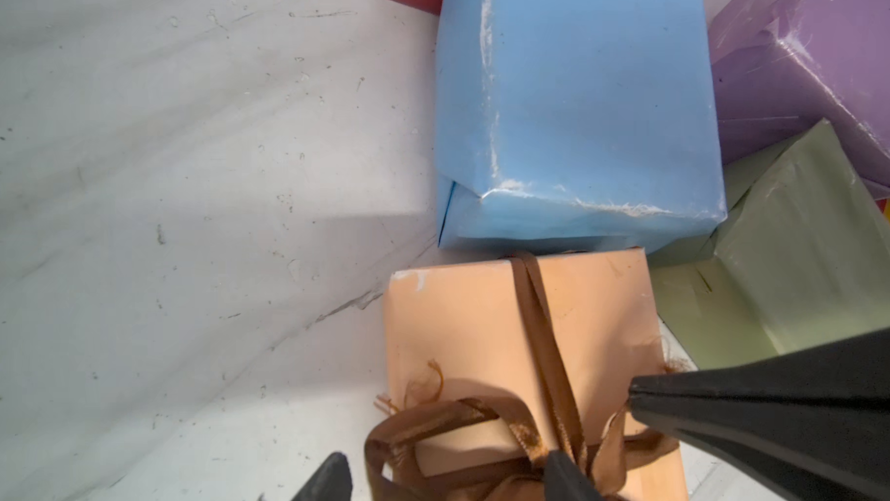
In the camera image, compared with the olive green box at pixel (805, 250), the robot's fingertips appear lower.
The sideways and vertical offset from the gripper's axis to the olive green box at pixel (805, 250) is 0.20 m to the right and 0.02 m up.
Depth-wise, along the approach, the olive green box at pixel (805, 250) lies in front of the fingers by 0.11 m.
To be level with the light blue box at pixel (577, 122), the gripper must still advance 0.10 m.
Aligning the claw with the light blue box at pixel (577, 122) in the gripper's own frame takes 0.05 m to the right and 0.08 m up.
